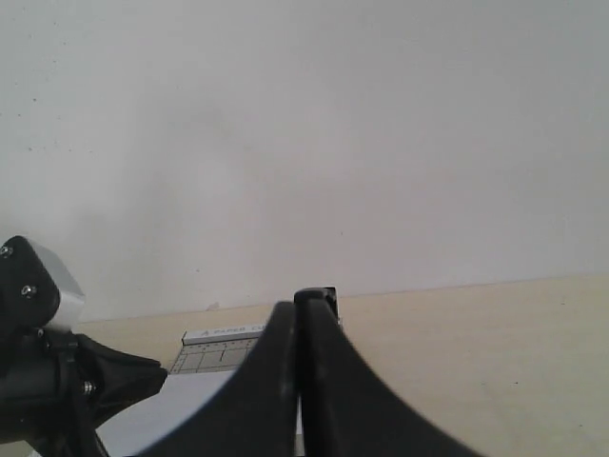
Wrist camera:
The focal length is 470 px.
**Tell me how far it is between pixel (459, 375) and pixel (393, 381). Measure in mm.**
67 mm

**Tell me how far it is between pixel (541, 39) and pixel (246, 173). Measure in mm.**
401 mm

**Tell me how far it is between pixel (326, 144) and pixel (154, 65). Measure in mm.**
244 mm

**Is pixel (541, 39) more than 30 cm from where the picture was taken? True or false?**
True

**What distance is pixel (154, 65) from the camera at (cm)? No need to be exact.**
61 cm

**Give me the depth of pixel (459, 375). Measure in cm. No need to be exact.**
49 cm

